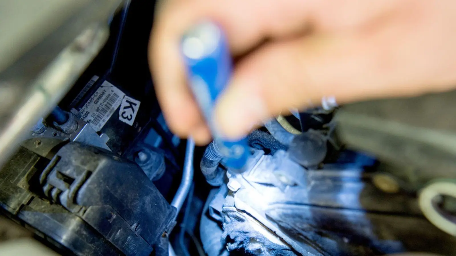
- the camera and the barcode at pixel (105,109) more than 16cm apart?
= Yes
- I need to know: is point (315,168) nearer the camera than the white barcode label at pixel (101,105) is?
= Yes
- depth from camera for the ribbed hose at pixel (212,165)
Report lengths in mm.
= 303
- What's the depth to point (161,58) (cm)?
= 17.9
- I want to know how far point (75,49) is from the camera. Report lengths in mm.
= 154
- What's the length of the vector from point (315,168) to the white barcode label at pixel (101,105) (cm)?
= 21.2
